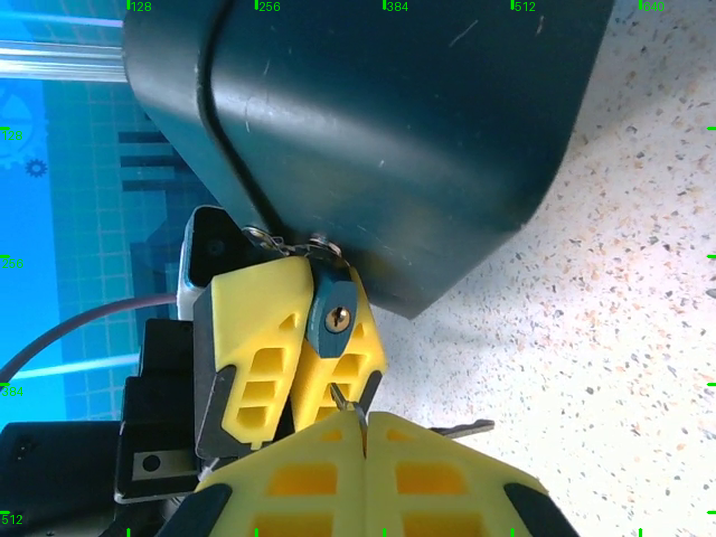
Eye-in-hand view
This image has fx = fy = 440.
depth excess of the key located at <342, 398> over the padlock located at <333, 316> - 0.02 m
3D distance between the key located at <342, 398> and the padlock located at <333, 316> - 0.04 m
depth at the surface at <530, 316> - 0.23 m
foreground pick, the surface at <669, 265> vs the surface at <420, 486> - The surface at <420, 486>
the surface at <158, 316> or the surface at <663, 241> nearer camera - The surface at <663, 241>
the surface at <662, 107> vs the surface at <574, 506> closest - The surface at <662, 107>
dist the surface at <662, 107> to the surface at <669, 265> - 0.05 m
